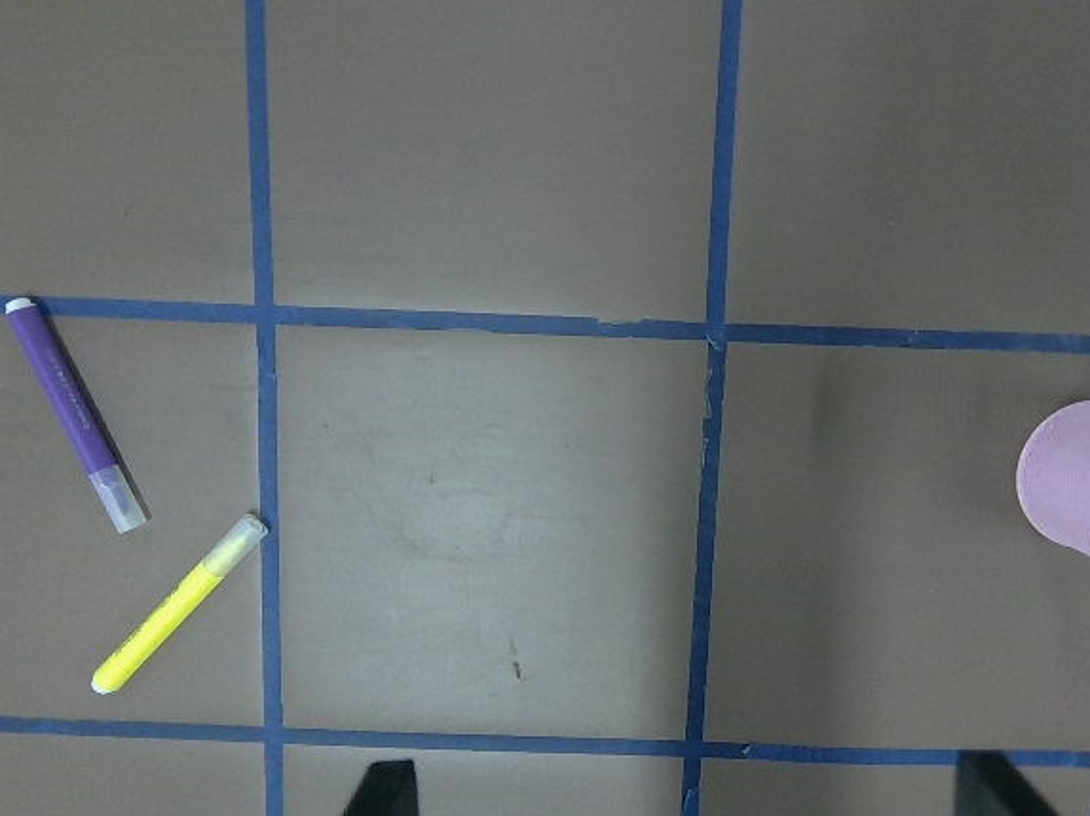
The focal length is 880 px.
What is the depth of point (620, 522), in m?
0.49
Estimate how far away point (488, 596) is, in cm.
49.5
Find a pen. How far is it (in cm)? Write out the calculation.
Position in the image: (27, 321)
Endpoints: (17, 300), (133, 526)
Size in the image = sqrt((133 - 17)**2 + (526 - 300)**2) = 254 px
True size ~ 13.2 cm
Distance from the camera = focal length * true size / size in the image = 880 * 13.2 / 254 = 45.7 cm
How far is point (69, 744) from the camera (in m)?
0.51
